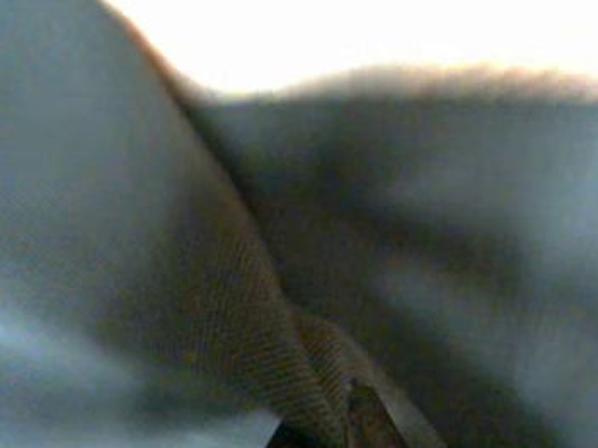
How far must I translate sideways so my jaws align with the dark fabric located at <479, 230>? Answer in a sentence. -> The sideways correction needed to align the end effector with the dark fabric located at <479, 230> is 3.2 cm right.
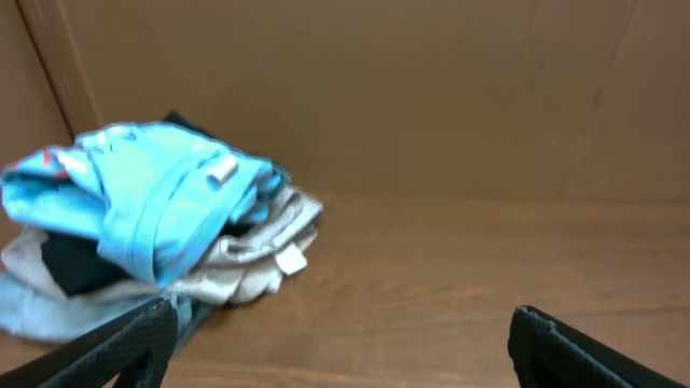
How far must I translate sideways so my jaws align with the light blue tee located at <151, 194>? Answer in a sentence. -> The sideways correction needed to align the end effector with the light blue tee located at <151, 194> is 17.9 cm left.
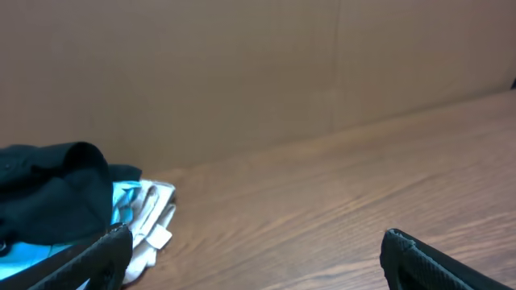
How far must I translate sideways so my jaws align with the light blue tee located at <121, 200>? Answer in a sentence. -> The sideways correction needed to align the end effector with the light blue tee located at <121, 200> is 20.1 cm left.
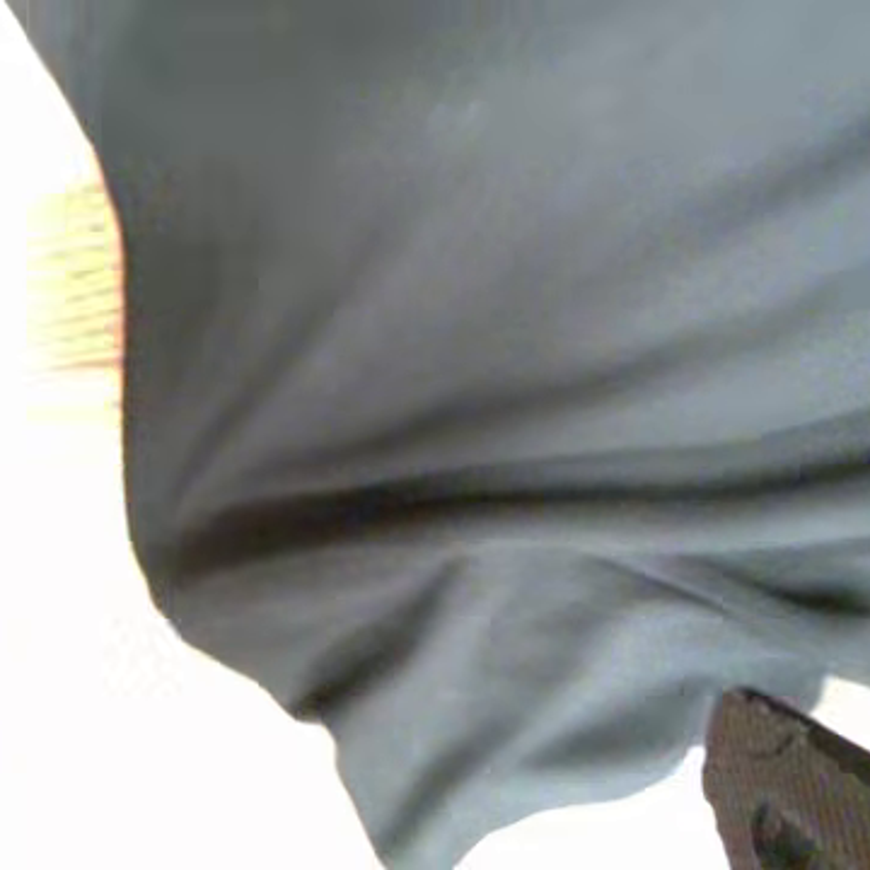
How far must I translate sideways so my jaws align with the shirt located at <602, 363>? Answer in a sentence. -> The sideways correction needed to align the end effector with the shirt located at <602, 363> is 6.7 cm right.
